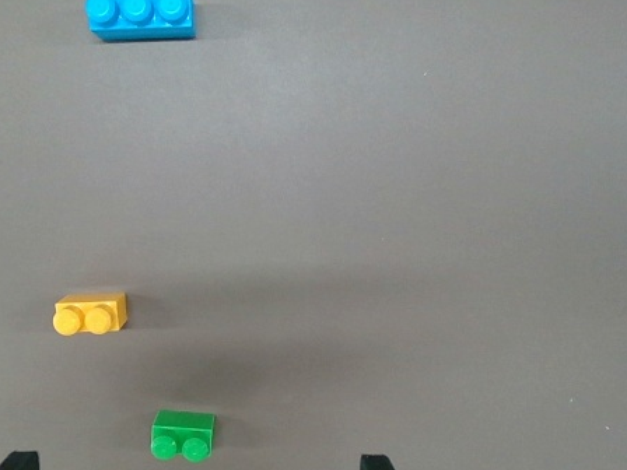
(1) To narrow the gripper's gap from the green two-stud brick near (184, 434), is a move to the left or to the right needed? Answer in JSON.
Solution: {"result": "left"}
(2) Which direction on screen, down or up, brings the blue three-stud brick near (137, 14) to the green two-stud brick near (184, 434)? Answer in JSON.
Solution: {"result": "down"}
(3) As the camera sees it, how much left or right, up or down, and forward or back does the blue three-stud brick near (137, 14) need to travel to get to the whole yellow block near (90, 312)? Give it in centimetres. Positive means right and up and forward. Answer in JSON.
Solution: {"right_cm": -5.3, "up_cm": -27.1, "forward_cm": 3.9}
